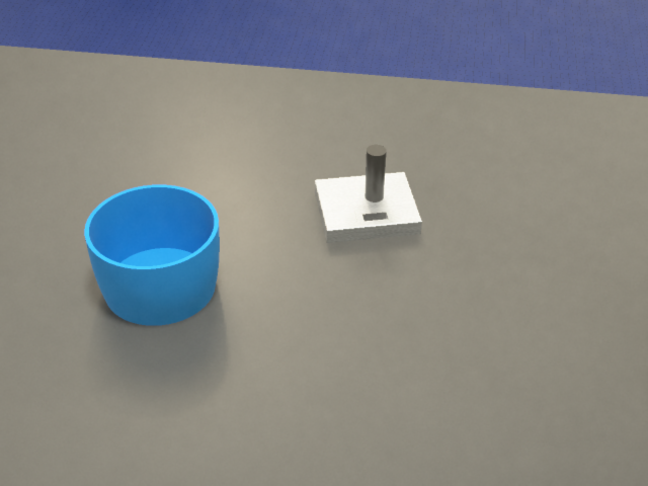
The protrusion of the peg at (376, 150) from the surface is 3.8 cm.
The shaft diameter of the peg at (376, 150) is 1.3 cm.
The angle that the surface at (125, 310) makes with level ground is 80°.
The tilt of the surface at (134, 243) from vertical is 9°.
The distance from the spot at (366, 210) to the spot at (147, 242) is 14.4 cm.
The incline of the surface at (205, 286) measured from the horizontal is 83°.
